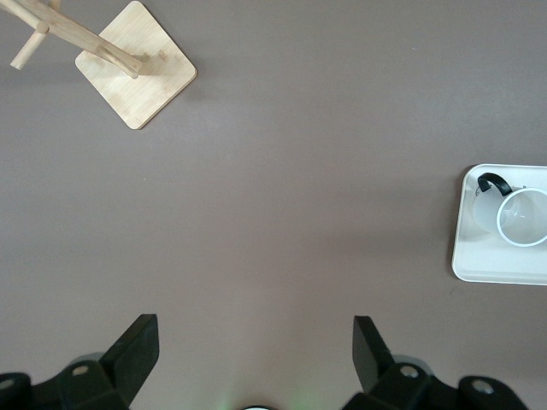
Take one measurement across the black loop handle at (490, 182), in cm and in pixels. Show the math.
Physical size ≈ 5.5 cm
Edges: (478, 180), (509, 187)
Apparent size = √((509 - 478)² + (187 - 180)²) = 32 px
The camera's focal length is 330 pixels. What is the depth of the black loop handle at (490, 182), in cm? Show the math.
Depth = focal length × physical size / apparent size = 330 × 5.5 / 32 = 56.7 cm
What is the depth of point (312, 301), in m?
0.653
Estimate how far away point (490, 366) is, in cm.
65.9
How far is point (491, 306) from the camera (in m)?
0.638
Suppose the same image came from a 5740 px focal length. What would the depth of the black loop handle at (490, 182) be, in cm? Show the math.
Depth = focal length × physical size / apparent size = 5740 × 5.5 / 32 = 986.6 cm
